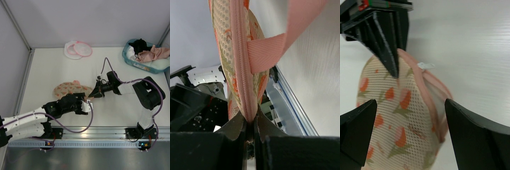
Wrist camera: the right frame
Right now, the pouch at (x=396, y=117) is 3.0 centimetres from the gripper tips.
